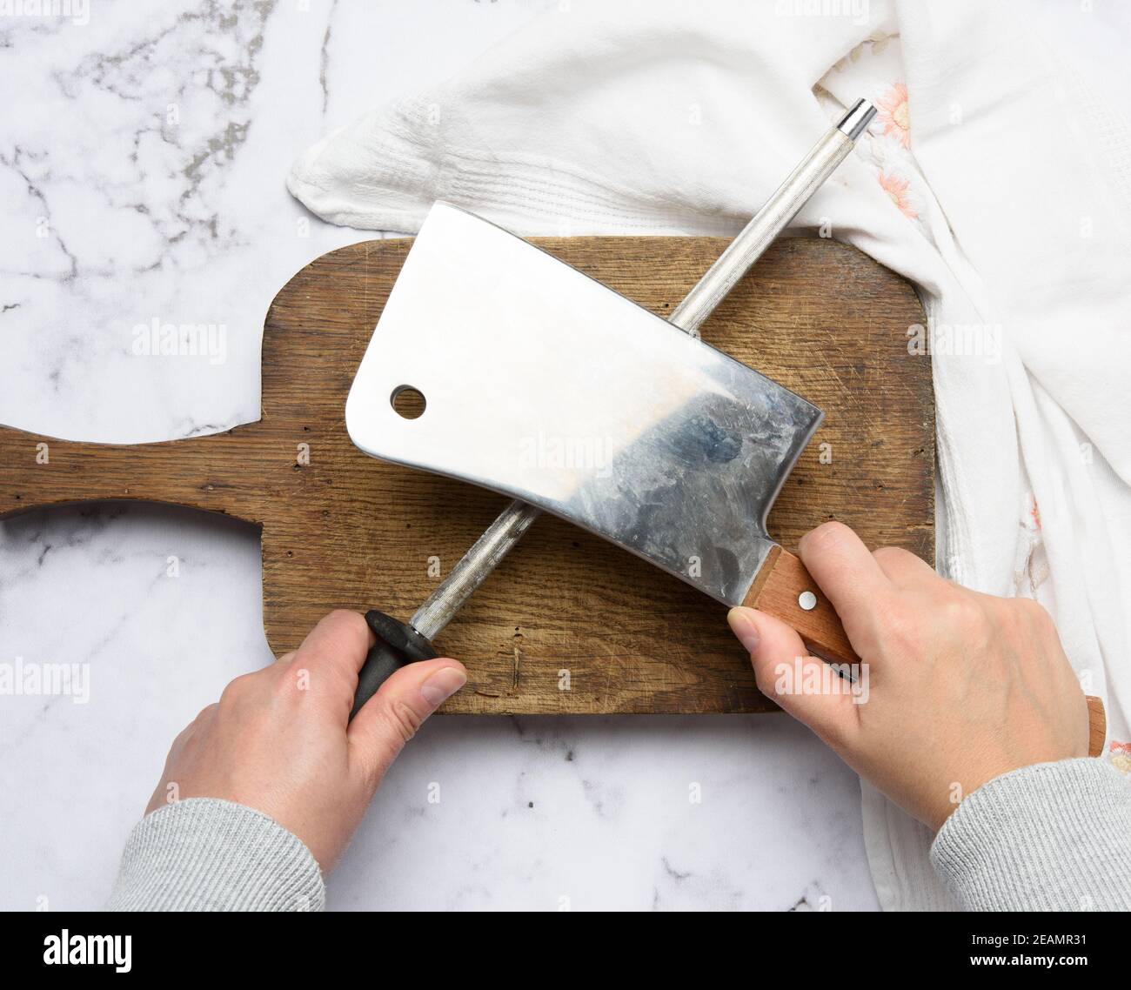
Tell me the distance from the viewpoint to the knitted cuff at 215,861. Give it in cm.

46.5cm.

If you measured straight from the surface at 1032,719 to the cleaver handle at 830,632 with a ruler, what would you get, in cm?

8.1cm.

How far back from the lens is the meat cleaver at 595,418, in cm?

49.9cm.

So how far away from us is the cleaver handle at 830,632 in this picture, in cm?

50.9cm.

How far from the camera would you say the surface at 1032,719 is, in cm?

49.6cm.

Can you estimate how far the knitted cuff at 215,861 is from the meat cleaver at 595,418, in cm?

21.1cm.

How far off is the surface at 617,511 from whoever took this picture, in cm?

50.2cm.

